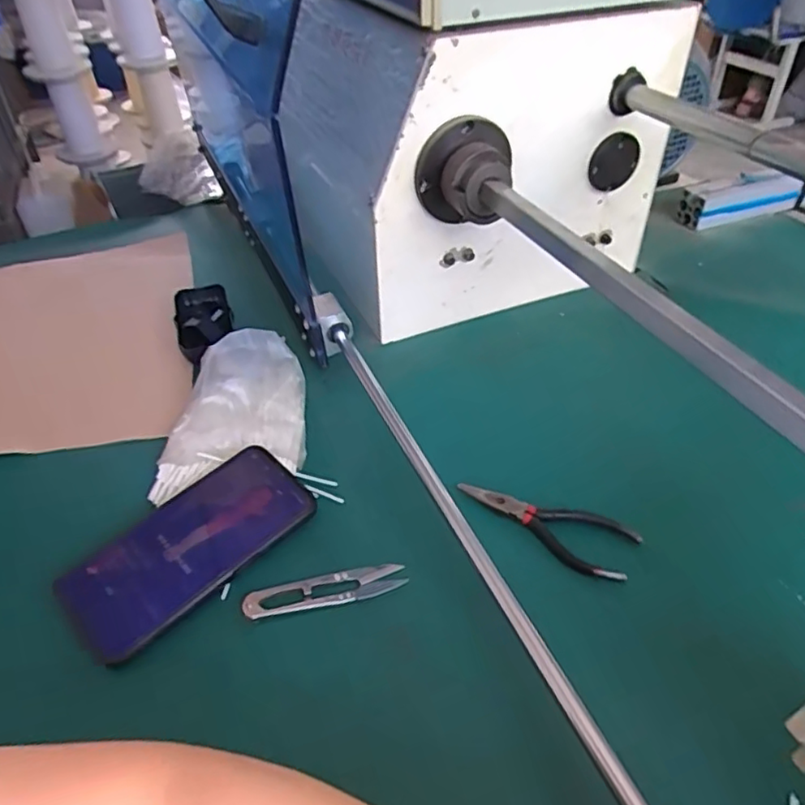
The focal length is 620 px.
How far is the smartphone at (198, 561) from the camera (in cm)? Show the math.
Opposite edges: (77, 634), (287, 469)
Physical size parallel to the image plane ≈ 18.1 cm
Apparent size = sqrt((287 - 77)^2 + (634 - 469)^2) = 267 px
Distance = focal length * physical size / apparent size = 620 * 18.1 / 267 = 42.0 cm
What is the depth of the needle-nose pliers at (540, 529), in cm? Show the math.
Opposite edges: (456, 485), (638, 545)
Physical size parallel to the image plane ≈ 13.5 cm
Apparent size = sqrt((638 - 456)^2 + (545 - 485)^2) = 192 px
Distance = focal length * physical size / apparent size = 620 * 13.5 / 192 = 43.6 cm
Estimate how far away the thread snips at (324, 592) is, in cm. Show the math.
Opposite edges: (241, 611), (406, 576)
Physical size parallel to the image plane ≈ 10.8 cm
Apparent size = sqrt((406 - 241)^2 + (611 - 576)^2) = 169 px
Distance = focal length * physical size / apparent size = 620 * 10.8 / 169 = 39.6 cm
